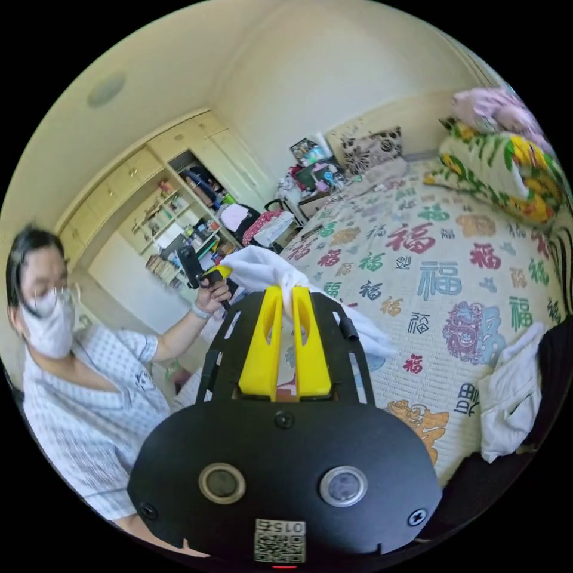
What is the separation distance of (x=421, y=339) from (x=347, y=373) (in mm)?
389

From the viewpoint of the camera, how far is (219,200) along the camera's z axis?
7.007 feet

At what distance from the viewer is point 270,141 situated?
1.841 meters

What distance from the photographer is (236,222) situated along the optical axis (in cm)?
176.2

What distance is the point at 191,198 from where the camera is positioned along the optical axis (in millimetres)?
2009

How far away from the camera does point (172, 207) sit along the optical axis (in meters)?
2.024

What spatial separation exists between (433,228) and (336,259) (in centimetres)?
43.6

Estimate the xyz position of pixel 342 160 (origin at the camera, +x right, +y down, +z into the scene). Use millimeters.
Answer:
(579, -1359, 1400)

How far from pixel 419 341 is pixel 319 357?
15.41 inches

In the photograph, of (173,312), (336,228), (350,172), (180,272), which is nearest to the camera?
(336,228)

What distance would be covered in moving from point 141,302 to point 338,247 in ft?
9.449

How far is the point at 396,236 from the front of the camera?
0.578 m

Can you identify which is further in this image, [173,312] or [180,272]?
[173,312]

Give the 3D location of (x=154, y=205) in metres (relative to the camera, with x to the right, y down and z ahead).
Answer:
(-2.014, -1.285, 1.876)

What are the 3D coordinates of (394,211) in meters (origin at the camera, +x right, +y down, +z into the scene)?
(0.537, -0.397, 0.692)

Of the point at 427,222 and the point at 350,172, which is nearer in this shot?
the point at 427,222

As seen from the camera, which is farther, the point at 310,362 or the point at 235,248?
the point at 235,248

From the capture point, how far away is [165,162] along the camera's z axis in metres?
1.486

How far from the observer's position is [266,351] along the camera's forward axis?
73 mm

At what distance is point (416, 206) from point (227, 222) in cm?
176.2

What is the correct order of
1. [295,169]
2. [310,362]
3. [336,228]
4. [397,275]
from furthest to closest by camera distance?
[295,169], [336,228], [397,275], [310,362]

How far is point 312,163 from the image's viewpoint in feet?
4.884

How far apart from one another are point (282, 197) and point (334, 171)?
0.709 m
